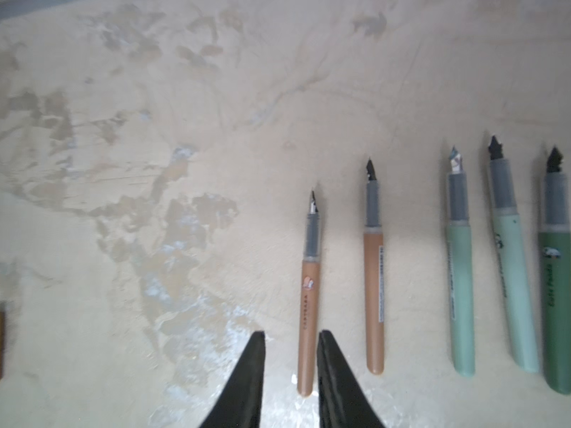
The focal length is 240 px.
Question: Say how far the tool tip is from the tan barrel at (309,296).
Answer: 64 mm.

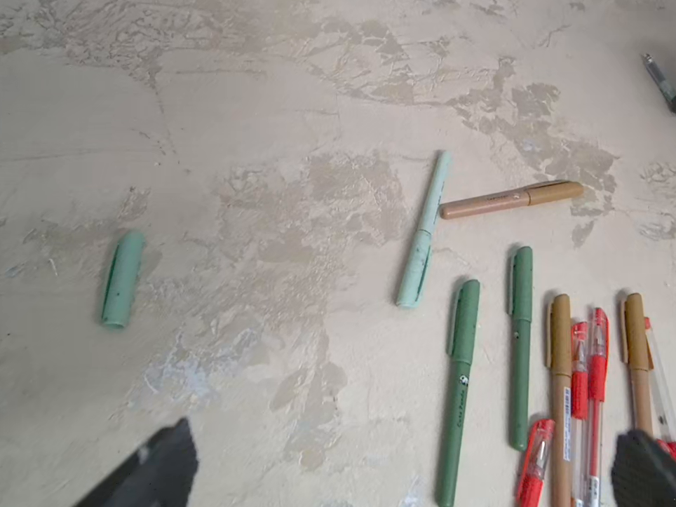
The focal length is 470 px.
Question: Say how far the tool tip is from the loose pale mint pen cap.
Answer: 262 mm.

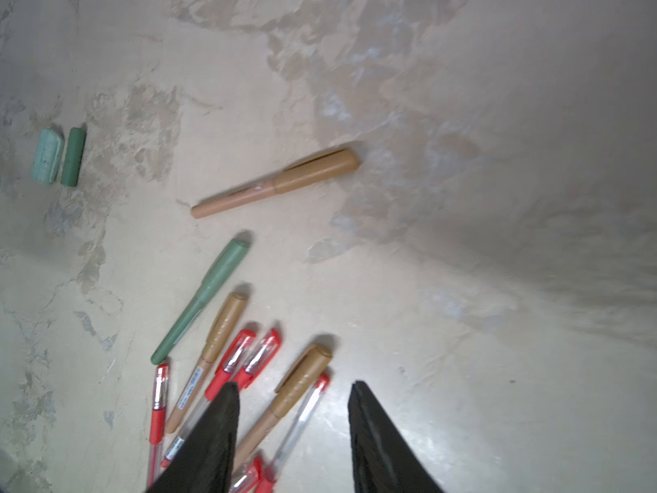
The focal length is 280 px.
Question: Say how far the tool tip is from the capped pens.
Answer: 142 mm.

